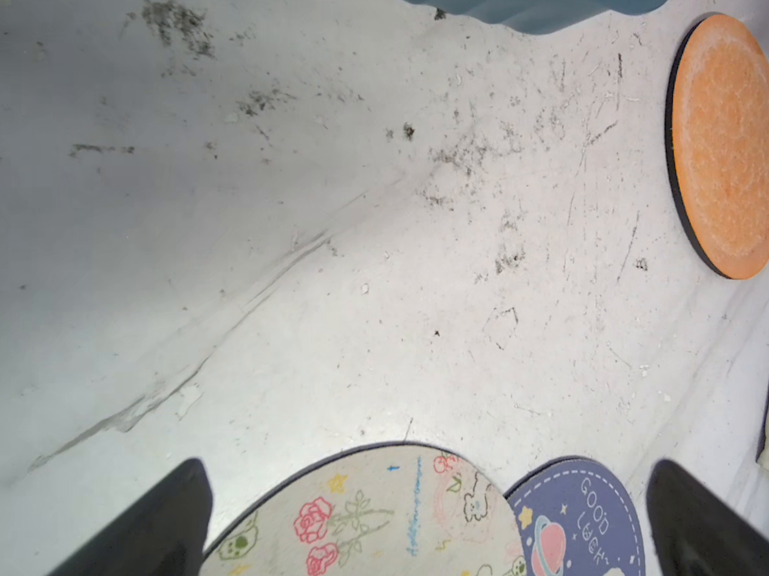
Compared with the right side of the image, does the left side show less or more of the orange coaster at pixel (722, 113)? less
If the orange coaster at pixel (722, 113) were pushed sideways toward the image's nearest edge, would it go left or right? right
